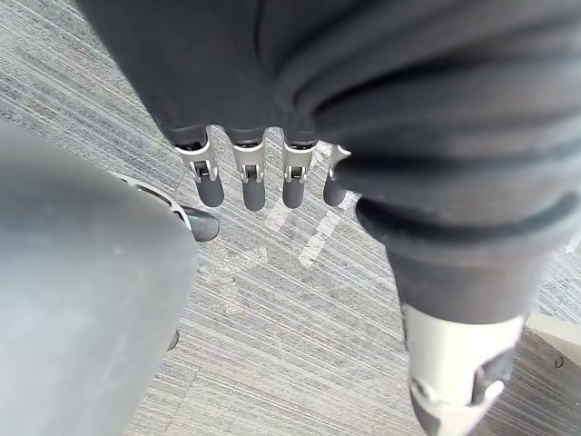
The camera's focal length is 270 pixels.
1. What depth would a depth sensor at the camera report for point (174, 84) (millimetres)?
Roughly 81 millimetres
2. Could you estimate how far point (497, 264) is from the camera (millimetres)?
Roughly 57 millimetres
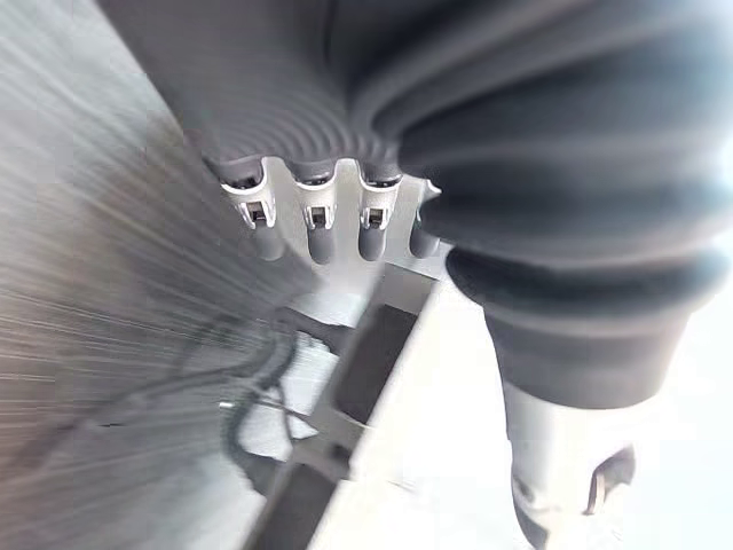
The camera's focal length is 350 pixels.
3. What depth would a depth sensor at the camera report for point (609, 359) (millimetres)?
Roughly 79 millimetres
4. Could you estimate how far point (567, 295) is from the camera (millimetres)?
Roughly 64 millimetres
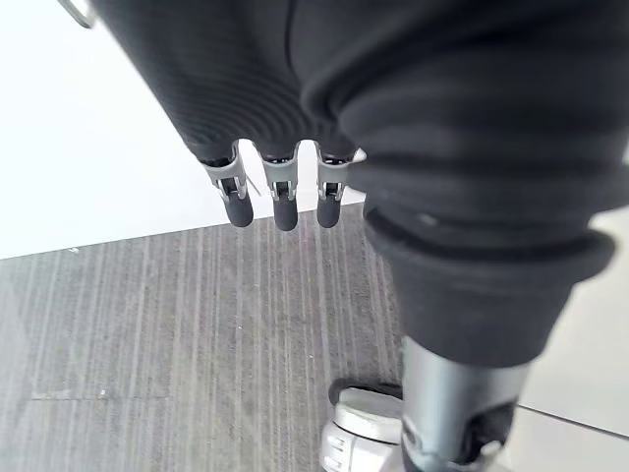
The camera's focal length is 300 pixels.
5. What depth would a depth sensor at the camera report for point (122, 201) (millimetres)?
Roughly 666 millimetres
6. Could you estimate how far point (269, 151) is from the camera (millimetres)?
Roughly 111 millimetres
